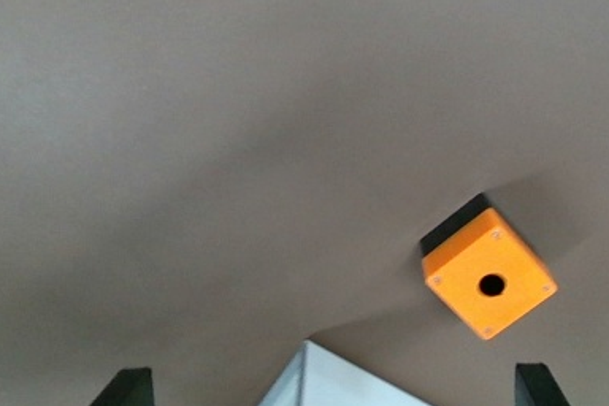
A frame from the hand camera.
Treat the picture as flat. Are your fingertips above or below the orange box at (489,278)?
below

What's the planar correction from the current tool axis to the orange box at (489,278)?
right 104 mm, down 77 mm

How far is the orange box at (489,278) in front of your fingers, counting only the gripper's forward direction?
312 mm

